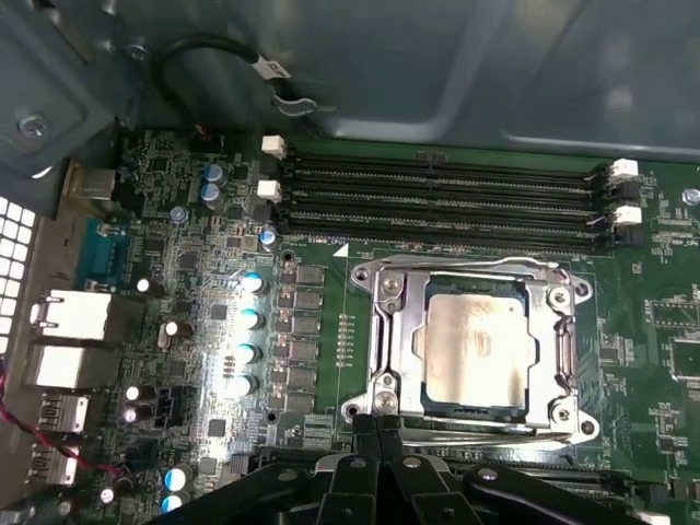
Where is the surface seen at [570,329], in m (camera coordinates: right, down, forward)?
(0.090, 0.025, 0.174)

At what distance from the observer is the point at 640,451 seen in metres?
0.17

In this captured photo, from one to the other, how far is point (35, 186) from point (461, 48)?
6.02 inches

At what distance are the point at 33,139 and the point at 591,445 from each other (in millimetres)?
225

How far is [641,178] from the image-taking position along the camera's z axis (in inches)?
7.69

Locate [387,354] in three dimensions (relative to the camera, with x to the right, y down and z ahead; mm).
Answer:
(16, 35, 174)

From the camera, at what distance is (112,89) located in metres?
0.14

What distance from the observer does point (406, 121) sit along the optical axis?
191 millimetres

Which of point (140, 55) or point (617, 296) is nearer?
point (140, 55)

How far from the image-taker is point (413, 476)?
0.352ft

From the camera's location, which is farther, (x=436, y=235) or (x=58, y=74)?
(x=436, y=235)

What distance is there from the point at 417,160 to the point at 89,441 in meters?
0.17

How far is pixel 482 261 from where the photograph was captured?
18.5 cm

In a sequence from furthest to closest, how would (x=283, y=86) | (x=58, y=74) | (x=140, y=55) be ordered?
1. (x=283, y=86)
2. (x=140, y=55)
3. (x=58, y=74)

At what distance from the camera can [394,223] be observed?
189mm

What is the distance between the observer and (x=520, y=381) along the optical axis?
169mm

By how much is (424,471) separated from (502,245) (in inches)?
4.29

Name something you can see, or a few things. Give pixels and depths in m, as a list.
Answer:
- surrounding green board (208,328): 0.180 m
- cpu cover (392,328): 0.176 m
